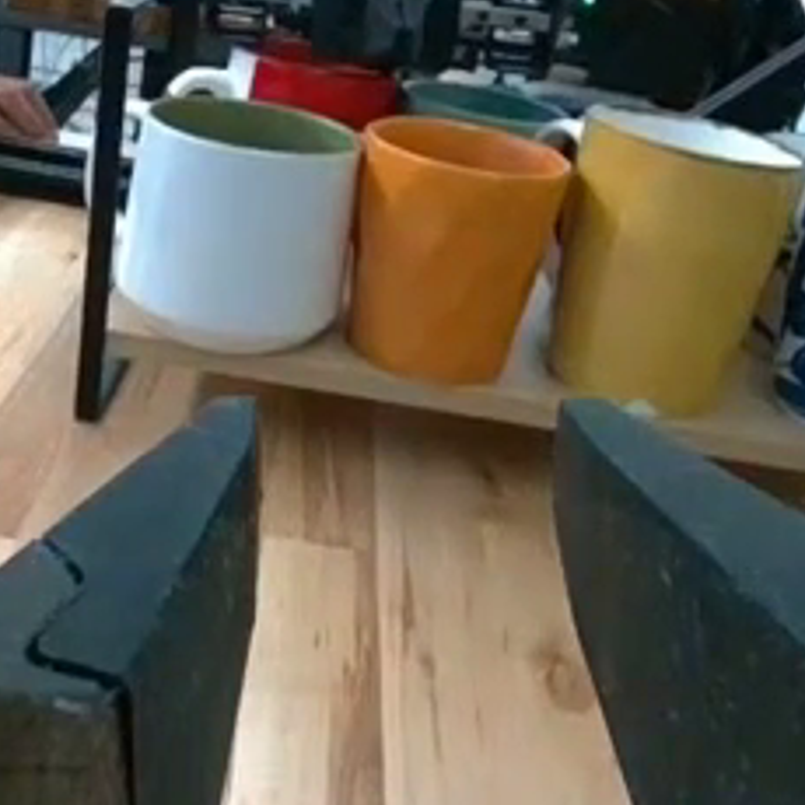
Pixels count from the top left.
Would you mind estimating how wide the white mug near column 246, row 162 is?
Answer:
3.8 in
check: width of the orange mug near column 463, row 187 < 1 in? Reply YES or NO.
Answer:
NO
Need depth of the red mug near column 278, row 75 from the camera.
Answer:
21.7 in
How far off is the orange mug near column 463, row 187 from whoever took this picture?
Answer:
17.7 in
